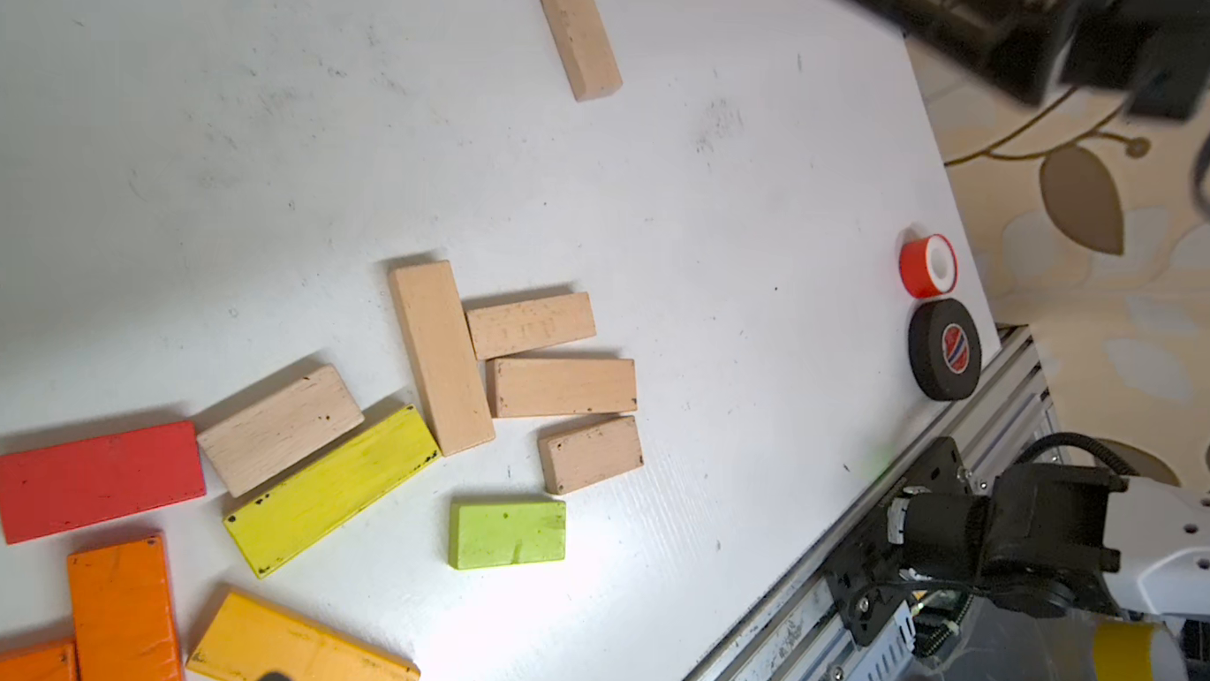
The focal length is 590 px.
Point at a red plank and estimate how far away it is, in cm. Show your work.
Pixel: (61, 488)
Opposite edges: (90, 439), (106, 520)
Size in the image = √((106 − 90)² + (520 − 439)²) = 83 px
Actual size ≈ 2.9 cm
Distance = focal length × actual size ÷ size in the image = 590 × 2.9 ÷ 83 = 20.6 cm
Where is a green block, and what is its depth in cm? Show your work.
Pixel: (502, 533)
Opposite edges: (452, 537), (564, 532)
Size in the image = √((564 − 452)² + (537 − 532)²) = 112 px
Actual size ≈ 5.9 cm
Distance = focal length × actual size ÷ size in the image = 590 × 5.9 ÷ 112 = 31.1 cm
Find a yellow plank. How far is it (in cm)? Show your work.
Pixel: (278, 525)
Opposite edges: (315, 460), (351, 517)
Size in the image = √((351 − 315)² + (517 − 460)²) = 67 px
Actual size ≈ 2.8 cm
Distance = focal length × actual size ÷ size in the image = 590 × 2.8 ÷ 67 = 24.7 cm
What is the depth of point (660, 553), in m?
0.363
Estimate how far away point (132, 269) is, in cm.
24.1
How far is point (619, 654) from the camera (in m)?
0.341
